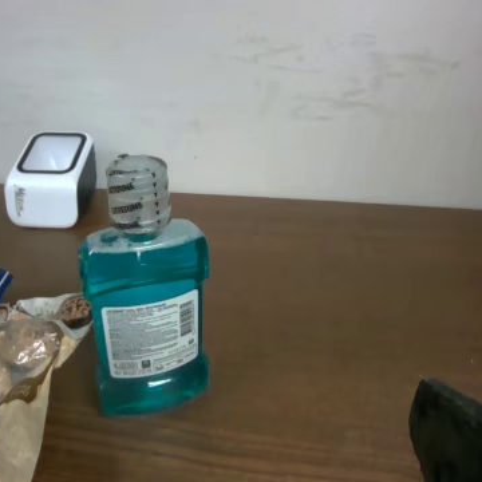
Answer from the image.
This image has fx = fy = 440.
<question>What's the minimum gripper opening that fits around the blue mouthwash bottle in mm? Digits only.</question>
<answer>69</answer>
